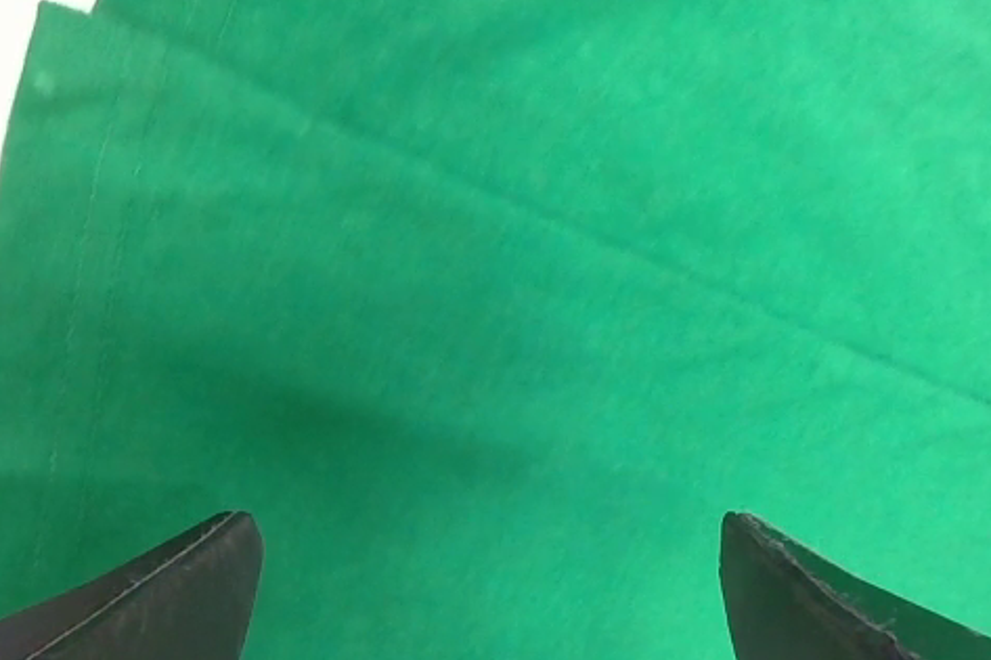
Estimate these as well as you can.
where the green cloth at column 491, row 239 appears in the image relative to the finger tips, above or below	Above.
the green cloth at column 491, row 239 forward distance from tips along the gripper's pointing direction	63 millimeters.
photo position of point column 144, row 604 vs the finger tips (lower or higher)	Lower.
